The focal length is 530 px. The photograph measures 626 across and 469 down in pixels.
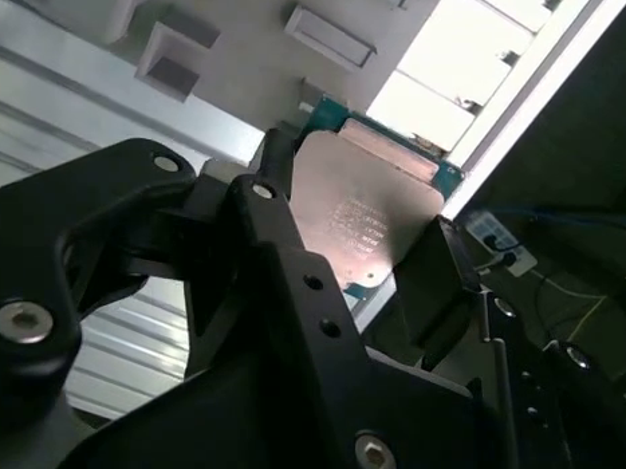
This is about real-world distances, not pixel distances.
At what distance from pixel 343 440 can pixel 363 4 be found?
308 mm

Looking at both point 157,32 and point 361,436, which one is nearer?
point 361,436

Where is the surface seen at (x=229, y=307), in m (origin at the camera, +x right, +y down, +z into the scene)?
(-0.014, 0.013, 0.093)

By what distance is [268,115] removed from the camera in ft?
1.195

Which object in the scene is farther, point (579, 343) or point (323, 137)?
point (579, 343)

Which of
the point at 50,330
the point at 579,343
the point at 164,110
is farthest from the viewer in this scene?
the point at 579,343

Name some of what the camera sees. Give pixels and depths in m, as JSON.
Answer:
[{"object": "cpu", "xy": [366, 216], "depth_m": 0.146}]

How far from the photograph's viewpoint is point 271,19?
328mm

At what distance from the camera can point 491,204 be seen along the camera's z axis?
131.7 centimetres

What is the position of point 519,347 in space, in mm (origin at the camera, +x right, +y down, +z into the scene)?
(40, 22, 101)

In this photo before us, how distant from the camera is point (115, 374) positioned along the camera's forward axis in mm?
523

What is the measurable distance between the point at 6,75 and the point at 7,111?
27 mm

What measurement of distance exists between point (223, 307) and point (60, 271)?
0.032 meters

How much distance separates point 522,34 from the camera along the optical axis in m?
0.336

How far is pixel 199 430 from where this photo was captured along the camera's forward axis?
0.064 meters

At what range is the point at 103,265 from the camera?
0.099 metres

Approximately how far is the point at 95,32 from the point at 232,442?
0.608ft

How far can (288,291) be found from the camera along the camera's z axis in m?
0.080
